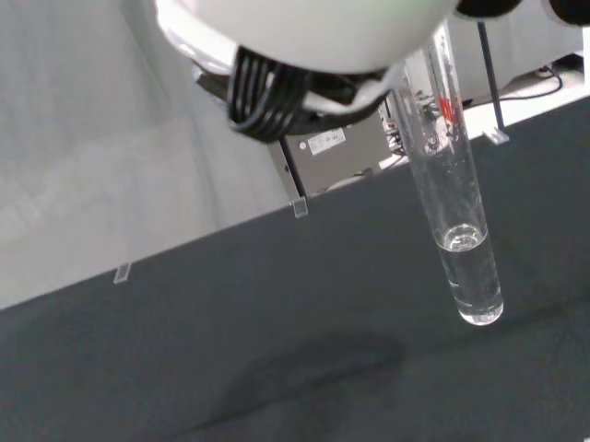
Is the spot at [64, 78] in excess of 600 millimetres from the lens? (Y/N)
Y.

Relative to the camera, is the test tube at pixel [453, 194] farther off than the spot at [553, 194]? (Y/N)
N.

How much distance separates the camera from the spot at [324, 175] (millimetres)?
2127 millimetres.

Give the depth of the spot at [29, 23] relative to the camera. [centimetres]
126.6 centimetres.

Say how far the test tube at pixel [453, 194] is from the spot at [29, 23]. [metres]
1.232 metres.

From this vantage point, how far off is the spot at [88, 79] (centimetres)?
137.2 centimetres.

